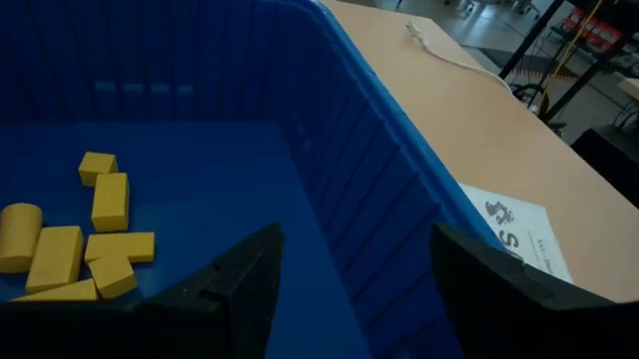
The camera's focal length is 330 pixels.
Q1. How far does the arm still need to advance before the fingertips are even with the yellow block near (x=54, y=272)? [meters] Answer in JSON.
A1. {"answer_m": 0.142}

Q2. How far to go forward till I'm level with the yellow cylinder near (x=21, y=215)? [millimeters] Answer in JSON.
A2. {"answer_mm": 182}

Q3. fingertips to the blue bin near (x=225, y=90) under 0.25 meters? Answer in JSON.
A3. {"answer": false}

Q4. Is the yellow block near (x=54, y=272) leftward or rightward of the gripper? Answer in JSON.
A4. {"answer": "left"}

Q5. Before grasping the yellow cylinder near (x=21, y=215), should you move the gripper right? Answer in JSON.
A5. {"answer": false}

